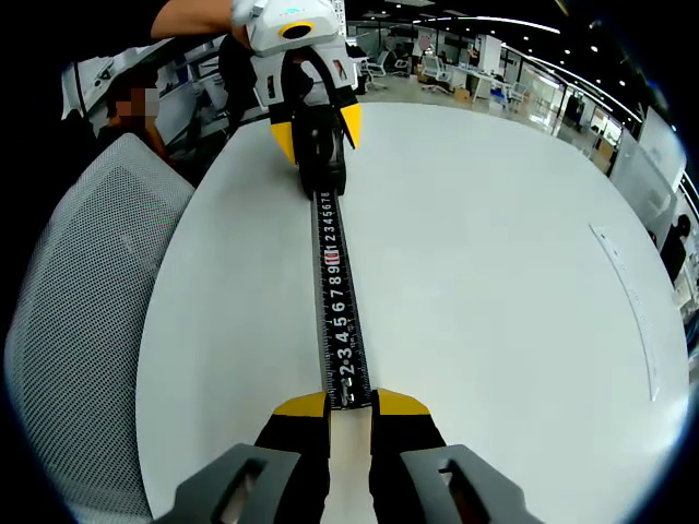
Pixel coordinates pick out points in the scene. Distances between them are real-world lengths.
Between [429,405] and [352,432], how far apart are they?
0.048 metres

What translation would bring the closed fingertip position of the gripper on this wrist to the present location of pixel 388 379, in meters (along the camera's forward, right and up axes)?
(0.001, 0.017, 0.001)

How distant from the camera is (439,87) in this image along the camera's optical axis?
284.3cm

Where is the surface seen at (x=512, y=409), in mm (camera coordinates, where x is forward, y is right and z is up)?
(106, 105, -87)

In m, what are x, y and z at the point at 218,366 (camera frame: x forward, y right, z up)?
(0.134, -0.093, -0.062)

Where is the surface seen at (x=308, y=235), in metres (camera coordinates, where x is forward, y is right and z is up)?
(0.188, -0.037, 0.035)

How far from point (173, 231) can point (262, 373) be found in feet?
0.836

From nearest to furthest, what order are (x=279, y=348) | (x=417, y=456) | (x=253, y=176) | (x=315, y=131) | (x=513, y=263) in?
(x=417, y=456) → (x=279, y=348) → (x=513, y=263) → (x=315, y=131) → (x=253, y=176)

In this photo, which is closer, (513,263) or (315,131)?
(513,263)

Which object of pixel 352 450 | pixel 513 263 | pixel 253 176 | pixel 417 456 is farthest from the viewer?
pixel 253 176

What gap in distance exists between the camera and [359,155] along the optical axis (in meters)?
0.252

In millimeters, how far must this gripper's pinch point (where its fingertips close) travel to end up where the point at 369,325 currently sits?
37

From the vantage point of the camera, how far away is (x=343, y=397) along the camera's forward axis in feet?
0.365

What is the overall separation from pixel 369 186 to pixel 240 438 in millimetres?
240

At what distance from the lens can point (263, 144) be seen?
0.311m

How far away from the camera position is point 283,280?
6.58 inches

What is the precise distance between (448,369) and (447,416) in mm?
30

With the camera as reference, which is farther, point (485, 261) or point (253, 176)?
point (253, 176)

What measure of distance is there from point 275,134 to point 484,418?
0.303 m

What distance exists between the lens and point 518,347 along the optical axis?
0.127m

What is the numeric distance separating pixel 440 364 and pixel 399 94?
3.885m

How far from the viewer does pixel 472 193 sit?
0.209 m

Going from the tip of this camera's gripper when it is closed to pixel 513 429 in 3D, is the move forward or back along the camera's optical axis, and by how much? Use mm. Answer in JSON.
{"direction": "back", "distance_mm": 27}

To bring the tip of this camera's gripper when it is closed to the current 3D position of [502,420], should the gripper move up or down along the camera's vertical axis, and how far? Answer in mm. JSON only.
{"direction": "down", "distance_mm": 30}

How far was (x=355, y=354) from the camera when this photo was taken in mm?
127

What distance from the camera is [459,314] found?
145 mm

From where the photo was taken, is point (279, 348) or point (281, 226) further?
point (281, 226)
